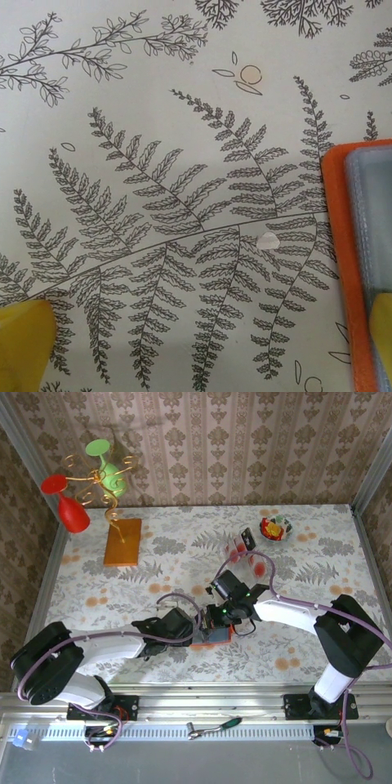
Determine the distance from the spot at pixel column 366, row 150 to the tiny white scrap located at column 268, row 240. 4.1 centimetres
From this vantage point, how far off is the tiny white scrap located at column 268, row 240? 10.4 centimetres
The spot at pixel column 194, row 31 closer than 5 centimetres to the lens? no
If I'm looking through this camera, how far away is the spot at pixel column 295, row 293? 10.2 centimetres
